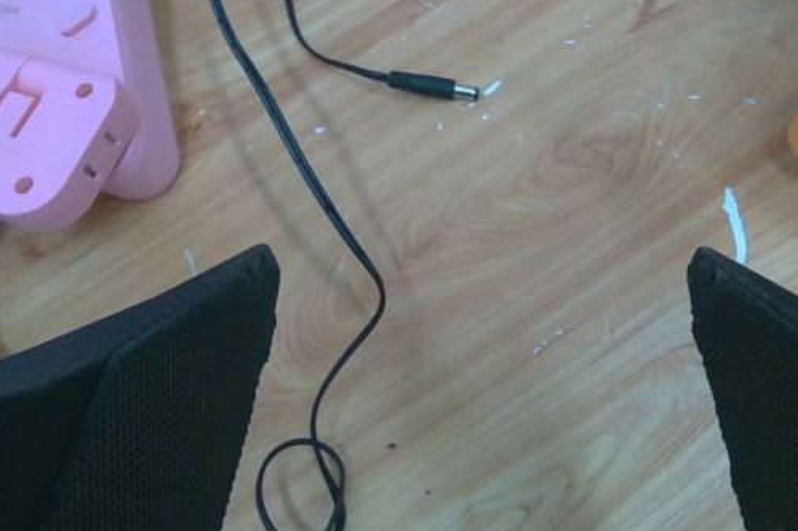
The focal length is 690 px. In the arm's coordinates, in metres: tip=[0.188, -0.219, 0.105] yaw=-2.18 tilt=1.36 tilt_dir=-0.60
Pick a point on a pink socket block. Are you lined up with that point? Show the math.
Pink socket block: at (39, 123)
Where the gripper would land, going straight down: (498, 360)
Gap right in the image ≈ -0.147 m
Gap up in the image ≈ 0.062 m
Image right, in the arm's axes = (cos(yaw), sin(yaw)) = (cos(-2.18), sin(-2.18)) = (-0.572, -0.820)
Image up, in the arm's axes = (-sin(yaw), cos(yaw)) = (0.820, -0.572)
Move = gap right × image right + gap up × image up = -0.147 × (-0.572, -0.820) + 0.062 × (0.820, -0.572) = (0.135, 0.085) m
New position = tip + move = (0.188, -0.219) + (0.135, 0.085) = (0.323, -0.134) m
Length of the move = √(0.135² + 0.085²) = 0.160 m
Lined up (within 0.02 m)? 0.160 ≥ 0.02, so no
